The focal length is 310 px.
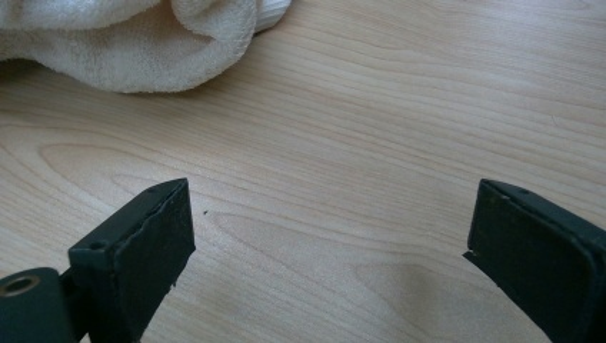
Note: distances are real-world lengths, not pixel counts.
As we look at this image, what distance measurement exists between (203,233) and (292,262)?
0.120ft

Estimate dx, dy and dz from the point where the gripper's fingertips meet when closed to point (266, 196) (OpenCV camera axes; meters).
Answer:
(-0.024, 0.004, 0.018)

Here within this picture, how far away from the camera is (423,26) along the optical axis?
18.8 centimetres

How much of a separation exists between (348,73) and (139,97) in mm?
108

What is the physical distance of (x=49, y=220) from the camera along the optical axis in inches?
4.87

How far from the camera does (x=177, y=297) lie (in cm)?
11.0

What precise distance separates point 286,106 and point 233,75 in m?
0.036

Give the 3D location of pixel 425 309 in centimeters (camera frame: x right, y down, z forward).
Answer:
(4.4, 4.9, 11.0)

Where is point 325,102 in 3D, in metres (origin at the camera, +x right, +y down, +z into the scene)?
(0.011, -0.035, 0.156)

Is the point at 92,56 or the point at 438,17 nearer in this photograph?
the point at 92,56

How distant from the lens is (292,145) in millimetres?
143

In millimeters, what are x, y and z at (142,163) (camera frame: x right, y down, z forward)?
(-71, -3, 137)

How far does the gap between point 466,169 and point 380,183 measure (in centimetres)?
4.0

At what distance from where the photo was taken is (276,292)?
11.2 cm

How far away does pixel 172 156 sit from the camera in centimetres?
13.9

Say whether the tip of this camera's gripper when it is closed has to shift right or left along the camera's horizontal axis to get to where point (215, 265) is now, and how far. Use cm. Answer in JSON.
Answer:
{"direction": "left", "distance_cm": 4.2}

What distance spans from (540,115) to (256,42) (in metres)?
0.155

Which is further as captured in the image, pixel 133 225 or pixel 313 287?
pixel 313 287

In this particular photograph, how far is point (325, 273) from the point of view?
0.115 metres

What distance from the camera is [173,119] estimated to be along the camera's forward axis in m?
0.149

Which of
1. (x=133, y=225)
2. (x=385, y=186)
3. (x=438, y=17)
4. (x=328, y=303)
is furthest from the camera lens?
(x=438, y=17)

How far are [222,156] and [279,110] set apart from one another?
0.119ft

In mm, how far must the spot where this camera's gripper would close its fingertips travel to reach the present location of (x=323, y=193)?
19

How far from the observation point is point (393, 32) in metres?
0.185

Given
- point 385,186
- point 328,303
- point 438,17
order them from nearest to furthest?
point 328,303, point 385,186, point 438,17

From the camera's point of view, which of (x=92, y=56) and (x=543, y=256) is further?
(x=92, y=56)

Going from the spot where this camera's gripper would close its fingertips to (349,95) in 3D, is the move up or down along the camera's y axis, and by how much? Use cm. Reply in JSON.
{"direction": "up", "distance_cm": 4.5}
